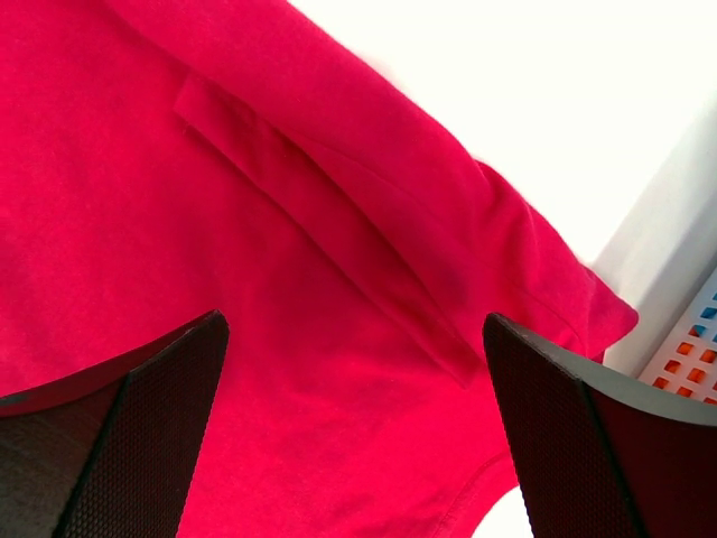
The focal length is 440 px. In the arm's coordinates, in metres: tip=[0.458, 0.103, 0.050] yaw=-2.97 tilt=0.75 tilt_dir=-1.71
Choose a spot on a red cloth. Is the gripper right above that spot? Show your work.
Red cloth: at (203, 157)
Going straight down, the gripper lands at: (333, 301)
Error right in the picture ≈ -0.046 m
Error up in the picture ≈ 0.056 m
Picture right, in the arm's axes = (cos(yaw), sin(yaw)) = (cos(-2.97), sin(-2.97)) = (-0.985, -0.171)
Picture up, in the arm's axes = (-sin(yaw), cos(yaw)) = (0.171, -0.985)
Move = error right · picture right + error up · picture up = -0.046 · (-0.985, -0.171) + 0.056 · (0.171, -0.985) = (0.055, -0.047) m
Goal = tip + move = (0.458, 0.103) + (0.055, -0.047) = (0.513, 0.056) m
Length of the move = √(0.055² + (-0.047)²) = 0.072 m
Lined up (within 0.02 m)? 0.072 ≥ 0.02, so no
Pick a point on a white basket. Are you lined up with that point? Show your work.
White basket: at (683, 367)
Going straight down, the gripper lands at: (333, 301)
Error right in the picture ≈ 0.161 m
Error up in the picture ≈ -0.035 m
Picture right, in the arm's axes = (cos(yaw), sin(yaw)) = (cos(-2.97), sin(-2.97)) = (-0.985, -0.171)
Picture up, in the arm's axes = (-sin(yaw), cos(yaw)) = (0.171, -0.985)
Move = error right · picture right + error up · picture up = 0.161 · (-0.985, -0.171) + (-0.035) · (0.171, -0.985) = (-0.165, 0.007) m
Goal = tip + move = (0.458, 0.103) + (-0.165, 0.007) = (0.293, 0.110) m
Length of the move = √((-0.165)² + 0.007²) = 0.165 m
Lined up (within 0.02 m)? 0.165 ≥ 0.02, so no
